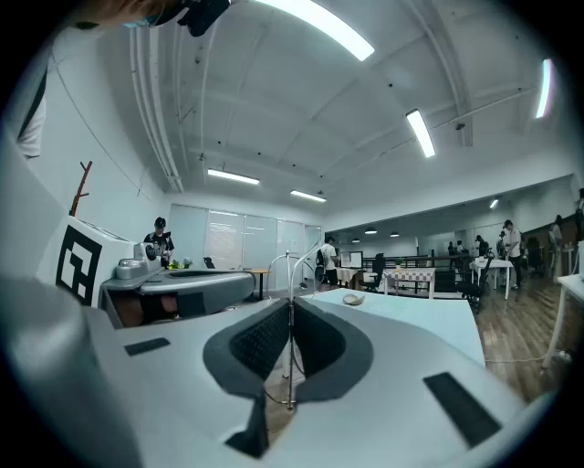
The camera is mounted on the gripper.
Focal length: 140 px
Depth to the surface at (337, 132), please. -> Maybe 2.47 m.
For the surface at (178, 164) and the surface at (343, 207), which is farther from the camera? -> The surface at (343, 207) lies farther out.
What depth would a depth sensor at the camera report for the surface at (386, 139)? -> That's 2.36 m.
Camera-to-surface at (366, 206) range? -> It's 3.99 m away.
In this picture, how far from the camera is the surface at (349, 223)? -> Approximately 4.51 m.
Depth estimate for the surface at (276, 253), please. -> The depth is 4.30 m.
